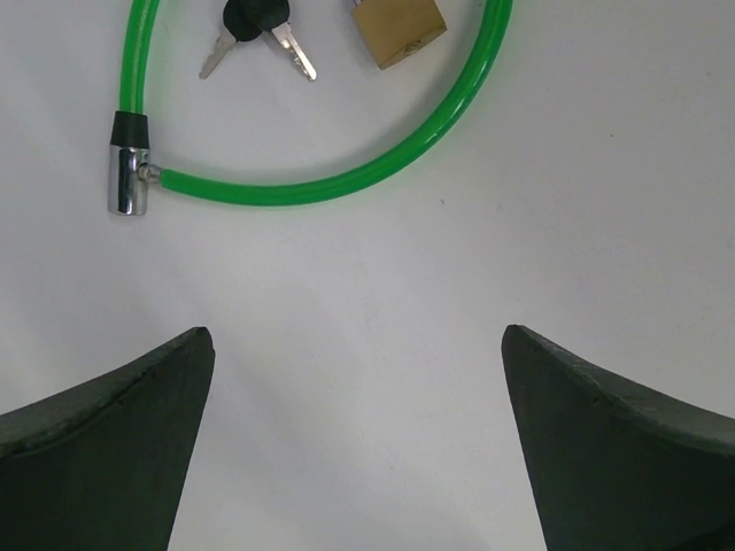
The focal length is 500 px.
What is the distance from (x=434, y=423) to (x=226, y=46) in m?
0.236

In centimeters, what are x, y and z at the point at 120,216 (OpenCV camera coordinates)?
(-15.5, -3.7, 30.7)

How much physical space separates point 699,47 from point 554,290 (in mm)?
122

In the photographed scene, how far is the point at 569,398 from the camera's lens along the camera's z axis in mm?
102

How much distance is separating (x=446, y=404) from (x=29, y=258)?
0.293m

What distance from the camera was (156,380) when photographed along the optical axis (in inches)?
4.21

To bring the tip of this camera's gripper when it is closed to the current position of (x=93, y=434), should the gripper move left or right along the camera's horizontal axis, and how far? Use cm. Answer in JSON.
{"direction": "left", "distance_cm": 4.3}

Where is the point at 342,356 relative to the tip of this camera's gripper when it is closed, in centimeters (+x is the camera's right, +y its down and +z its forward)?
(-1.1, 2.8, 13.3)

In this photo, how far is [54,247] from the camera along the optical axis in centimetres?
32.6

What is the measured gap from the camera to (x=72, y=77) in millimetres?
299

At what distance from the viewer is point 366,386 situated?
0.923ft

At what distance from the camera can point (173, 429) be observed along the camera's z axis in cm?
11.8

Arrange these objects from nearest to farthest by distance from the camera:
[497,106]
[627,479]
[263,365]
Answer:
[627,479], [497,106], [263,365]

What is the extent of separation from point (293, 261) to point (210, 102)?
0.101 meters

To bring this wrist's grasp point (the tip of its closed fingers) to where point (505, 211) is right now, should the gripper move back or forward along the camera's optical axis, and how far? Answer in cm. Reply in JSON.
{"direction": "forward", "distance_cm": 9.6}

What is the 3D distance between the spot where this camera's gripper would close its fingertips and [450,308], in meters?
0.121

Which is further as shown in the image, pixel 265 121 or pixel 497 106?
pixel 265 121

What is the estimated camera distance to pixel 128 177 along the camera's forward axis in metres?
0.282

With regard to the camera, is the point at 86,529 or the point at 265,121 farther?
the point at 265,121

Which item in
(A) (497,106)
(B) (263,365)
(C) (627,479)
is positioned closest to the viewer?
(C) (627,479)

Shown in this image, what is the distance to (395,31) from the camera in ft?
0.765

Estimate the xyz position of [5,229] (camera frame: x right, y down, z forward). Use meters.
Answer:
(-0.249, -0.032, 0.335)

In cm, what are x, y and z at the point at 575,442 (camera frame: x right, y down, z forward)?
(4.2, 3.3, 9.8)

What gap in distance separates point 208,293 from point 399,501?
0.551 feet

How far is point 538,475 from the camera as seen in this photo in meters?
0.120

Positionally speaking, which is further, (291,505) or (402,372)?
(291,505)

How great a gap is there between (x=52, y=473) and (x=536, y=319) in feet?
0.728
